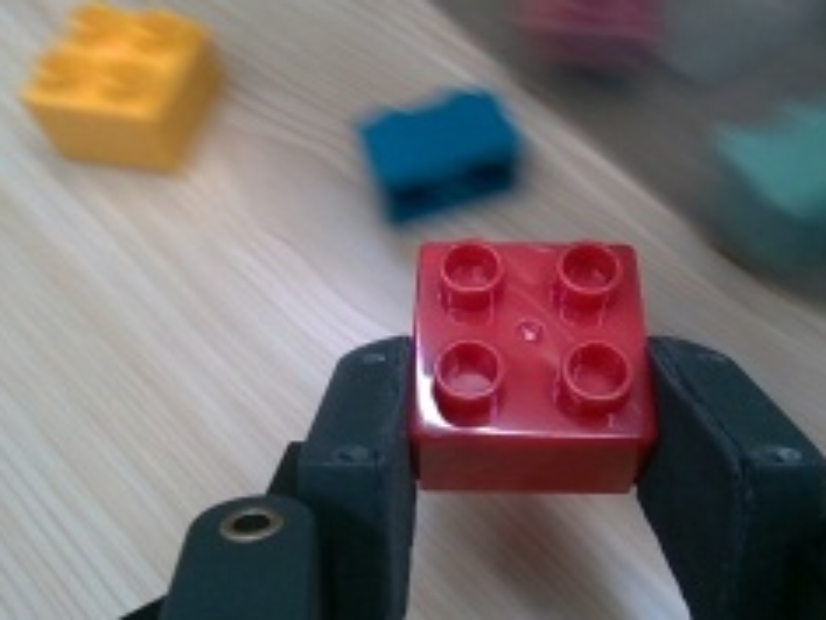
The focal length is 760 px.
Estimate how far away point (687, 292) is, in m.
0.155
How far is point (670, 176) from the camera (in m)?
0.169
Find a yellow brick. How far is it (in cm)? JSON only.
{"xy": [120, 92], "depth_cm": 16.0}
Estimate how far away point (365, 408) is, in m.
0.081
